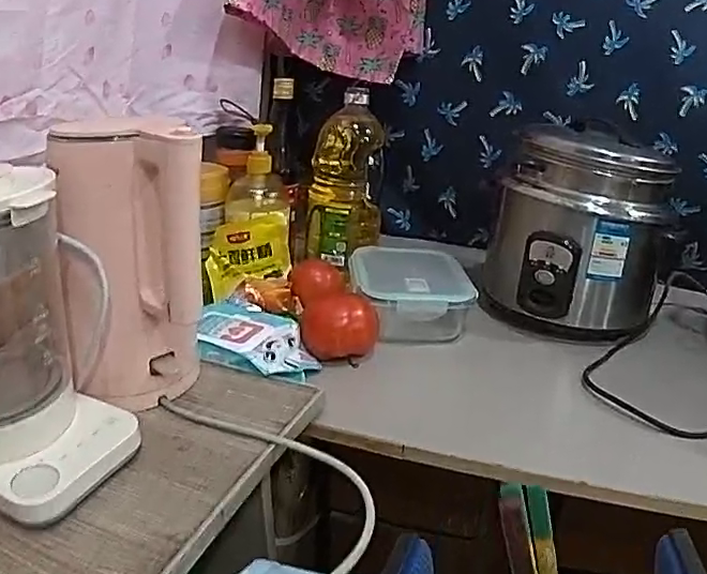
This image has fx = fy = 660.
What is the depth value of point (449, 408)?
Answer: The camera is 25.9 in from point (449, 408).
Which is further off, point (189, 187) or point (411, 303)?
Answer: Looks like point (411, 303).
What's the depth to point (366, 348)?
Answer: Approximately 29.2 in.
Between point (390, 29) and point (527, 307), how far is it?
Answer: 20.0 in or so.
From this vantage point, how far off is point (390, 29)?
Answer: Approximately 39.5 in.
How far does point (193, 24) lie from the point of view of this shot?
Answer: Roughly 36.5 in.
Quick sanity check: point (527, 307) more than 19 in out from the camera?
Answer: yes
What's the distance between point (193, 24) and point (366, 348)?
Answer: Best guess: 22.4 in.
